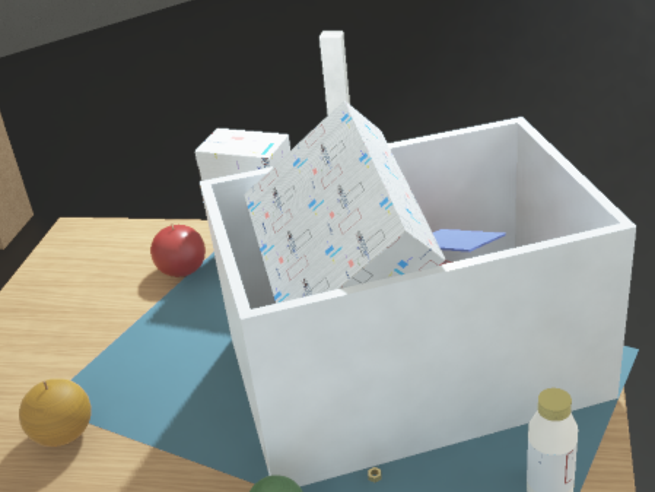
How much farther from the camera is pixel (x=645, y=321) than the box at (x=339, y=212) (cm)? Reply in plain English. 127.7 cm, approximately.
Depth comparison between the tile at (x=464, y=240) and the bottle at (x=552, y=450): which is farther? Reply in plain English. The tile is the more distant one.
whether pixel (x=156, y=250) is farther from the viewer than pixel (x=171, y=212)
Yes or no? No.
